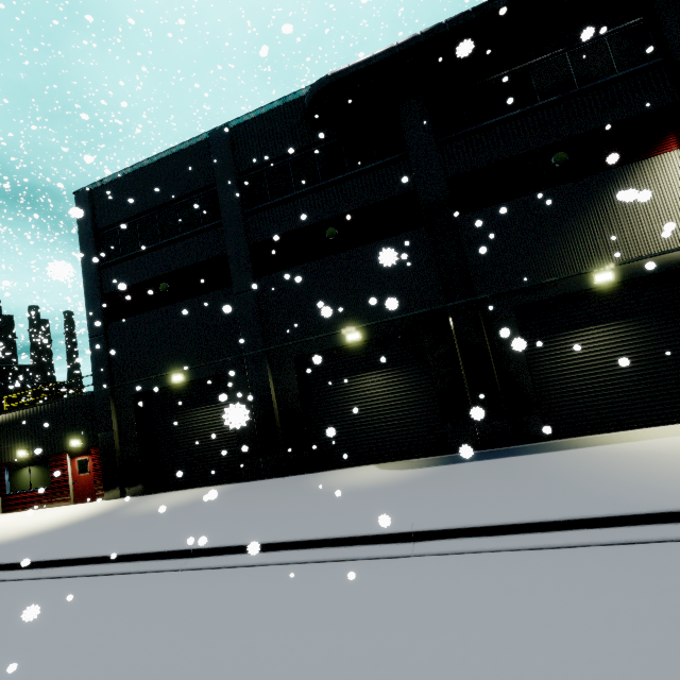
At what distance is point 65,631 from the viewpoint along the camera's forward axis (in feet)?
19.1

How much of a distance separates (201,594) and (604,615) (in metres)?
6.16

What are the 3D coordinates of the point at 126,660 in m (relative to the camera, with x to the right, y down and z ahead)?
(-3.00, 4.51, 4.79)

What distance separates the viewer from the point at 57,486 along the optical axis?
16172 mm

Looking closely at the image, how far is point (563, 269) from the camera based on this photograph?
10898mm

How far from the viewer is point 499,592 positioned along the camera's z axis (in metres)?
4.65

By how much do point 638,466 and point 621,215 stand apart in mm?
7752

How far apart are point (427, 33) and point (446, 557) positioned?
15019mm

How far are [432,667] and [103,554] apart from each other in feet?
27.7

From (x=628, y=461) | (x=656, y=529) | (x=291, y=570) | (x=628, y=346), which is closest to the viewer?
(x=656, y=529)

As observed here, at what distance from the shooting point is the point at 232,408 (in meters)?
1.80

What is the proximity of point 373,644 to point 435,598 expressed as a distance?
3.65 ft

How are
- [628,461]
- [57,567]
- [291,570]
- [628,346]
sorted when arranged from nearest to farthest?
[291,570]
[628,461]
[57,567]
[628,346]

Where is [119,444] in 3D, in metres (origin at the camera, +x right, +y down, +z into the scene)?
(-9.93, 4.71, 15.31)

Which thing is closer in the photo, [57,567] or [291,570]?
[291,570]

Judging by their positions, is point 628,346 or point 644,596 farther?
point 628,346

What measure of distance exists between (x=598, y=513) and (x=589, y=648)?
270 cm

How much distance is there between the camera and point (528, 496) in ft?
22.6

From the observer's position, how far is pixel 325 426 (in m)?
13.1

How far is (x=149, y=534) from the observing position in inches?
362

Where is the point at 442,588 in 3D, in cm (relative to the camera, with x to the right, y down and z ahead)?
(150, 363, 498)

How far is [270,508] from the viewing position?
9398 millimetres

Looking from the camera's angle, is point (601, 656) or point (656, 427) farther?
point (656, 427)
